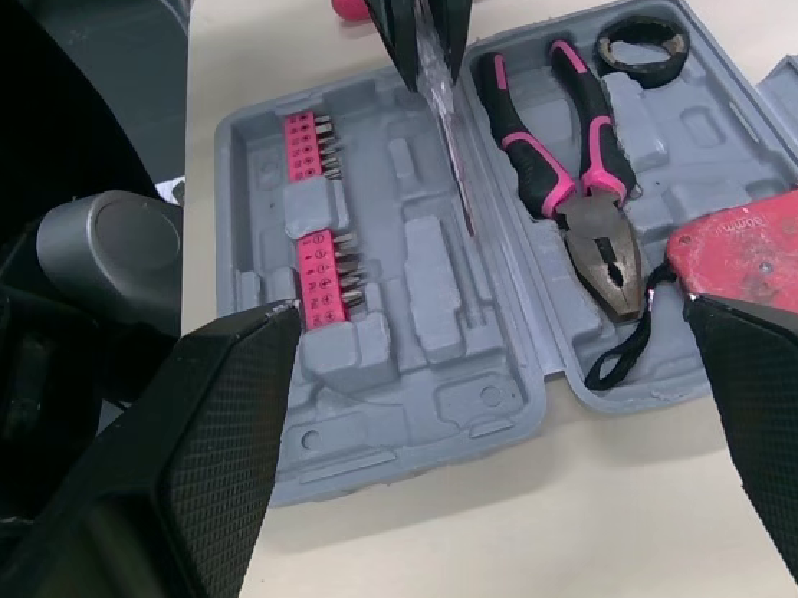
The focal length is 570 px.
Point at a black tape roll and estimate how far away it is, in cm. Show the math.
Location: (636, 29)
Opposite edges: (599, 37), (685, 62)
Span in pixels = sqrt((685 - 599)^2 + (62 - 37)^2) = 90 px
Physical span ≈ 4.3 cm
Distance from the camera = focal length * physical span / span in pixels = 570 * 4.3 / 90 = 27.2 cm
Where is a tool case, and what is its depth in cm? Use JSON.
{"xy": [432, 378], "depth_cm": 21.3}
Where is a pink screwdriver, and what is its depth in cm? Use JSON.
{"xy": [348, 5], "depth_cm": 32.7}
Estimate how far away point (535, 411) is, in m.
0.19
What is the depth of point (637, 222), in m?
0.23
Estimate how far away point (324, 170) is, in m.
0.27
